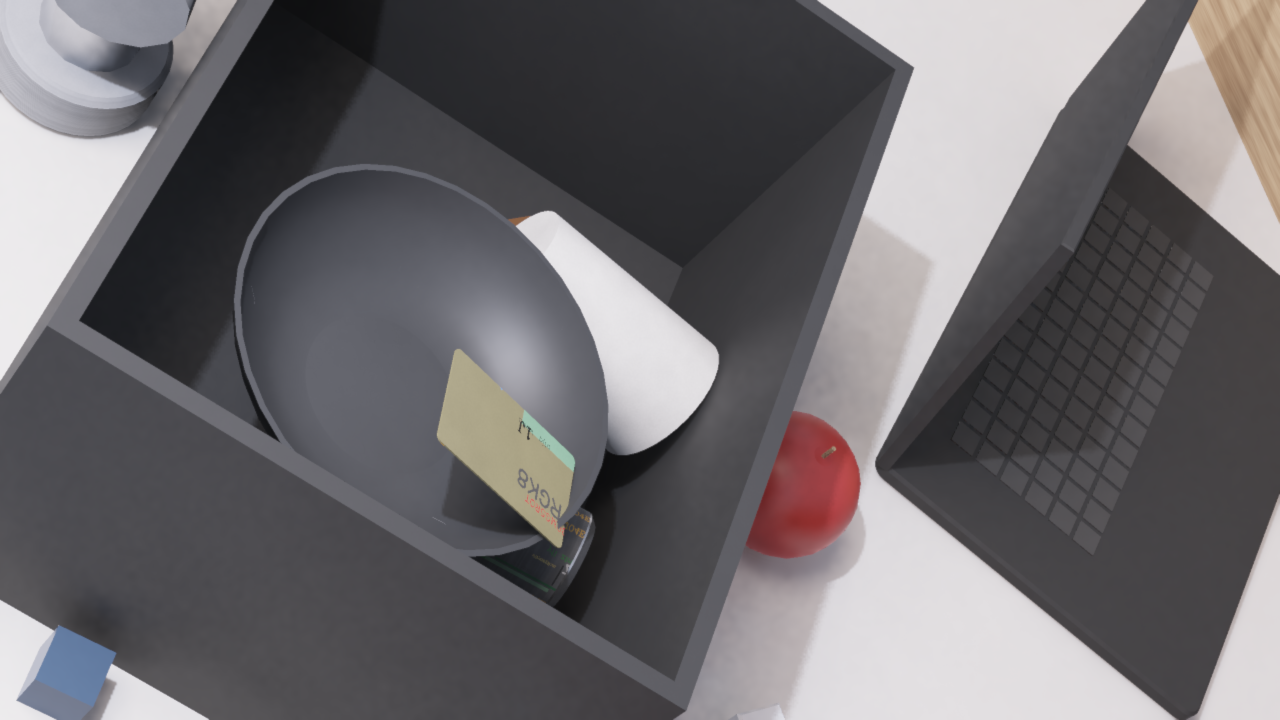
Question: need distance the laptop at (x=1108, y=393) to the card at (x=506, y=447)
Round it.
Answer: About 0.6 meters.

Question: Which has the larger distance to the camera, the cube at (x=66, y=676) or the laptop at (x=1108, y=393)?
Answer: Farther: the laptop

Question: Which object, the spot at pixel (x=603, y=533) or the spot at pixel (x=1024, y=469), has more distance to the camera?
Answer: It's the spot at pixel (x=1024, y=469).

